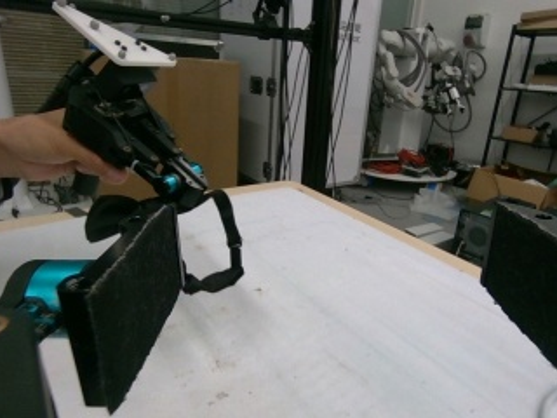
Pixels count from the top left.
between the spot at (465,166) and the spot at (13,147) which is further from camera The spot at (465,166) is the more distant one.
Now determine: the spot at (453,206) or the spot at (310,201), which is farther from the camera? That's the spot at (453,206).
Which is the more faraway one, the spot at (467,202) or the spot at (298,391)? The spot at (467,202).
Quick one: depth of the spot at (540,114) in feet? Estimated at 9.4 feet.
How far is the spot at (310,201) located from the spot at (465,166) in feet? About 9.4 feet apart.
